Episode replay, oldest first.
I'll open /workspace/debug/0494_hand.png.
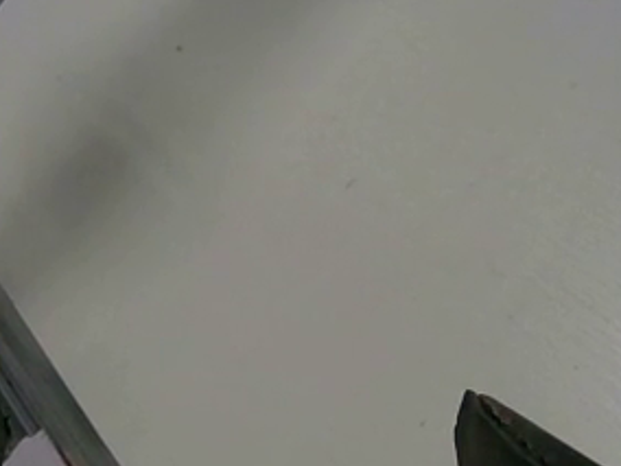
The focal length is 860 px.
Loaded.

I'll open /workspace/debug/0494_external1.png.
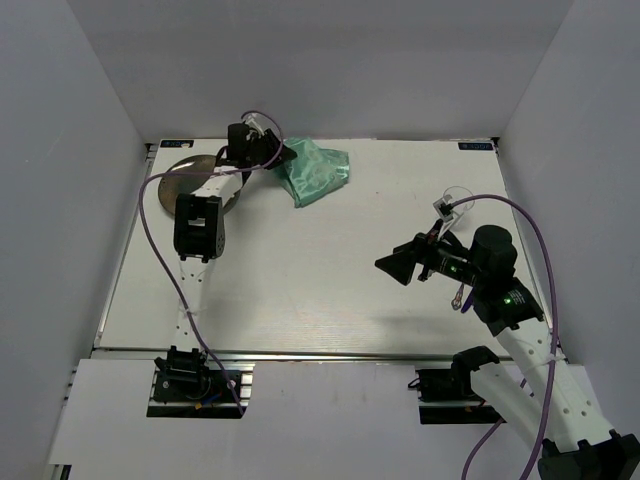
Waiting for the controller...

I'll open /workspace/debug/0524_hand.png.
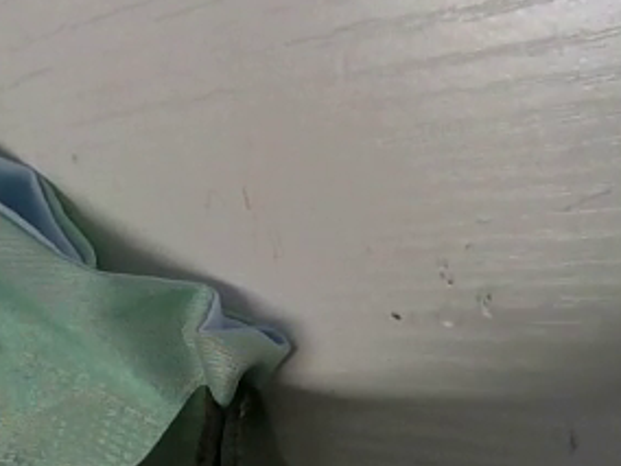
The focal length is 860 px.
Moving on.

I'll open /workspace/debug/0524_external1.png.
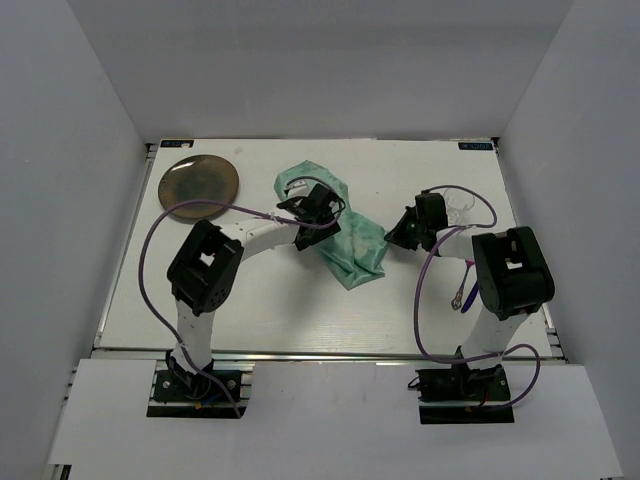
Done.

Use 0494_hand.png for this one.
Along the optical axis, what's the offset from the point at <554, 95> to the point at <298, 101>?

8.7 centimeters

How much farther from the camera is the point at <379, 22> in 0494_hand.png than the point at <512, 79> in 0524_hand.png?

40.1 centimeters

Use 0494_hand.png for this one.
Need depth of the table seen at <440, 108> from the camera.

46.1 centimeters

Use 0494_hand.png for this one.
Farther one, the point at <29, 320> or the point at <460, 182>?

The point at <29, 320>

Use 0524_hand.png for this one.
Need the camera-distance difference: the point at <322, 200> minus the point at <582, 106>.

2.1 centimeters

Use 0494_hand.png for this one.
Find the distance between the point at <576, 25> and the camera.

44.3 centimeters

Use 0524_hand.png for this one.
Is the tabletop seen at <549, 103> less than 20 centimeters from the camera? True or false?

True

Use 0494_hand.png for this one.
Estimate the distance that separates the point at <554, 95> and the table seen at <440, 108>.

5.9 centimeters

